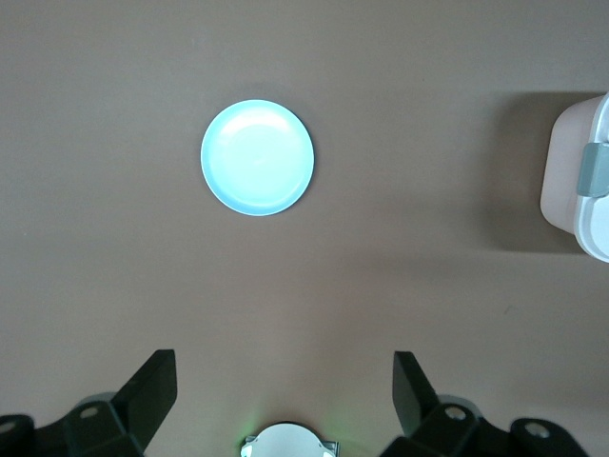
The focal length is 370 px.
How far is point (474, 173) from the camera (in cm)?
59.8
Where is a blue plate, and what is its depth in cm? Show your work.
Pixel: (257, 148)
Edges: (257, 100), (257, 215)
Span in the image = 215 - 100 = 115 px
Physical span ~ 18.4 cm
Depth = focal length * physical span / span in the image = 370 * 18.4 / 115 = 59.2 cm
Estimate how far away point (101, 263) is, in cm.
67.2
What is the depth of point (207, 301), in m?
0.678
